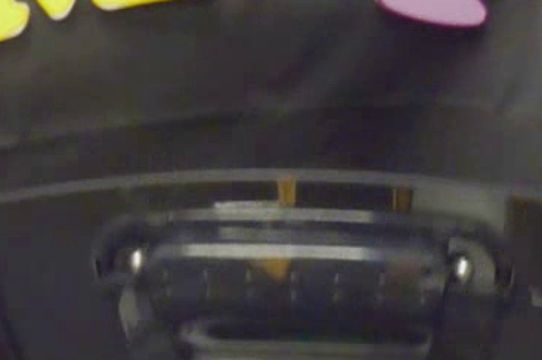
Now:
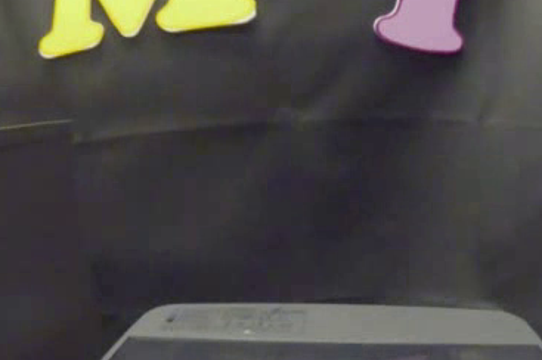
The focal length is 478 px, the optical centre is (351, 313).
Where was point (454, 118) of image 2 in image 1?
[469, 106]
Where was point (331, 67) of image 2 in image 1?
[317, 43]
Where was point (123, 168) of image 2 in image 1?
[67, 174]
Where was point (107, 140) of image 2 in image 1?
[46, 142]
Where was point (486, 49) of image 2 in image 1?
[515, 25]
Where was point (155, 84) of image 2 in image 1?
[96, 73]
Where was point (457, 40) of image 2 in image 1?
[479, 12]
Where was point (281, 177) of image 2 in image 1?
[254, 180]
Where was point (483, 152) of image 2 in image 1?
[502, 152]
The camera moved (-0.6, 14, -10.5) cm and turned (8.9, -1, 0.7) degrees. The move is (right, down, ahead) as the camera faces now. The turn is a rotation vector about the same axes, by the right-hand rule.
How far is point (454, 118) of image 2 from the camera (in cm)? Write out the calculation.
Match in image 1: (469, 106)
Lens distortion: too large to triangulate
Estimated depth ~ 67.4 cm
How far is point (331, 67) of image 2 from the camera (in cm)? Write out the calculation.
Match in image 1: (317, 43)
Lens distortion: too large to triangulate
Estimated depth ~ 62.0 cm
